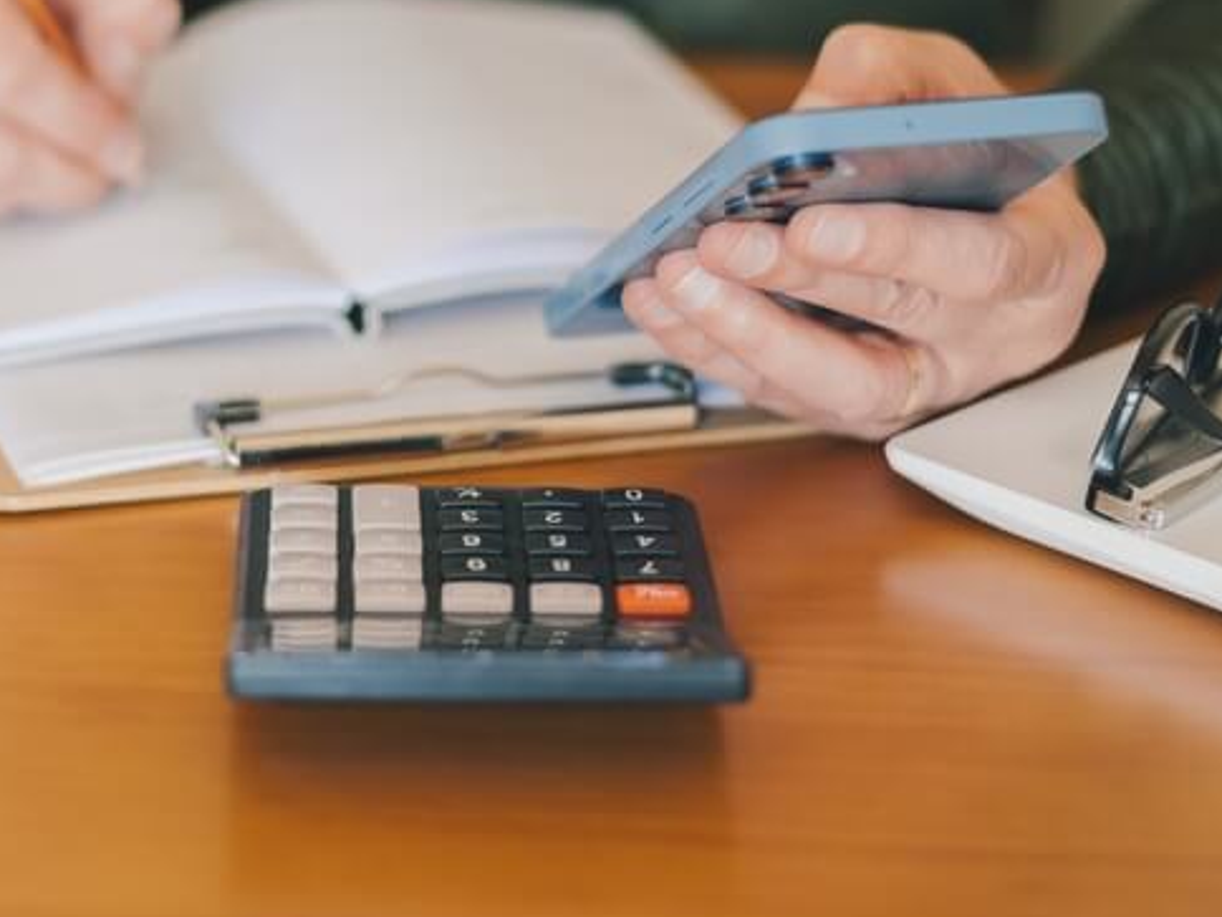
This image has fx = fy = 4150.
Please estimate the real-world length of the smartphone, taking its longest visible dimension. Answer: 12.9 cm.
Q: distance between the calculator seen at [478, 597] and the clipboard seen at [165, 486]? Answer: 11.6 cm.
Pick the nearer of the smartphone and the open notebook. Answer: The smartphone.
